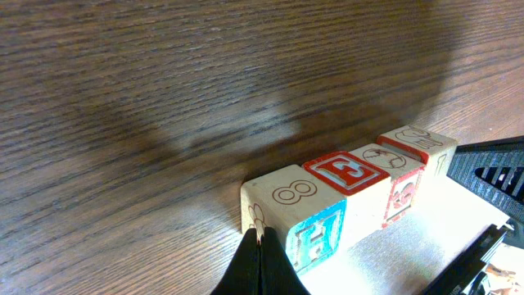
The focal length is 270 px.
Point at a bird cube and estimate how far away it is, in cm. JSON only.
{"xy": [290, 203], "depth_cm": 10.0}
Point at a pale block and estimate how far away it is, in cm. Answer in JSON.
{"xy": [355, 177], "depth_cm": 11.6}
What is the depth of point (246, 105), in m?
0.101
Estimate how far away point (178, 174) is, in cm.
9.5
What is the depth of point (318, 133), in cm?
12.8
